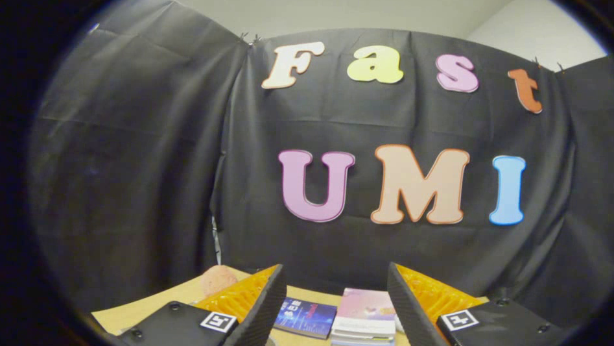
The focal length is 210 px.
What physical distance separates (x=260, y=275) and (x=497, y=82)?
3.718ft

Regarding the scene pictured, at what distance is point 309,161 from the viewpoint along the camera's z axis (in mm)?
835

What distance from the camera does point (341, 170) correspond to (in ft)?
2.581

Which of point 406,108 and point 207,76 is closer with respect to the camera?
point 406,108

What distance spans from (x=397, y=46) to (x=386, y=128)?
1.679 ft

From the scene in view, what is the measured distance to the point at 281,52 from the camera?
0.977 metres

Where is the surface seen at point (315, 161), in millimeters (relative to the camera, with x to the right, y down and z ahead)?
(32, -53, 830)

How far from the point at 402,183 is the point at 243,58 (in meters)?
1.153

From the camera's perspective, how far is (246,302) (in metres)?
0.087

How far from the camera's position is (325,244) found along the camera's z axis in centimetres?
78.9

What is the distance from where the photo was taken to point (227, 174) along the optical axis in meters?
0.955

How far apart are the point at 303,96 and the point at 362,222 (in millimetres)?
655

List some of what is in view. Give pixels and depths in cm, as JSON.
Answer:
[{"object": "dark blue book", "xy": [306, 317], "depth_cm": 47.6}, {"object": "pink cover", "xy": [366, 319], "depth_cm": 39.8}]

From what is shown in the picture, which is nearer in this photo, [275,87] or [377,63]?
[377,63]

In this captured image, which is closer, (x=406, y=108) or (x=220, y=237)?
(x=406, y=108)

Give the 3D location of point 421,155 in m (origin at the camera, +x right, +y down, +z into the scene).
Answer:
(0.407, -0.079, 0.687)

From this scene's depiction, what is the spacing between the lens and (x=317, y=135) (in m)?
0.842

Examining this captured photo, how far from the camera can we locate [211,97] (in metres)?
0.907
